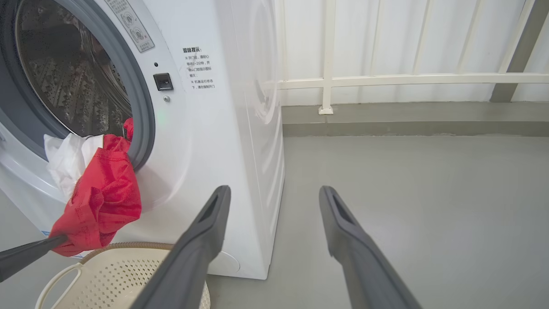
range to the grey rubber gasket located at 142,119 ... 31.1 cm
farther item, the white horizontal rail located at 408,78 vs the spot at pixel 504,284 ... The white horizontal rail located at 408,78
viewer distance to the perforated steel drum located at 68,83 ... 48.0 cm
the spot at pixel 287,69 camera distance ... 101.3 cm
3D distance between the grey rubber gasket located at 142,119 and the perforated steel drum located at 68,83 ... 35.3 cm
